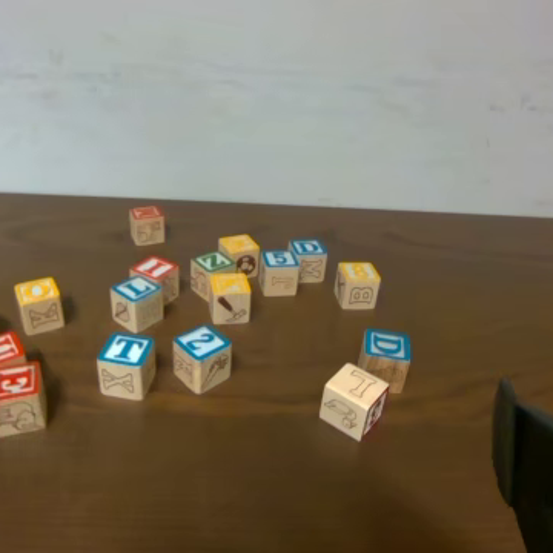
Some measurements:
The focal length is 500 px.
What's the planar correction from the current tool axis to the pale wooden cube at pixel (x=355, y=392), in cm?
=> 7.0 to the right, 12.1 down
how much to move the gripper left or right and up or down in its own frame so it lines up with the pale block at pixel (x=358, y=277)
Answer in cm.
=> 10.0 to the right, 10.8 down
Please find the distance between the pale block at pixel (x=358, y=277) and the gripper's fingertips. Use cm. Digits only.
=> 34.8
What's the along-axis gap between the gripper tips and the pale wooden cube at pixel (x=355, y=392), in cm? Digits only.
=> 17.6
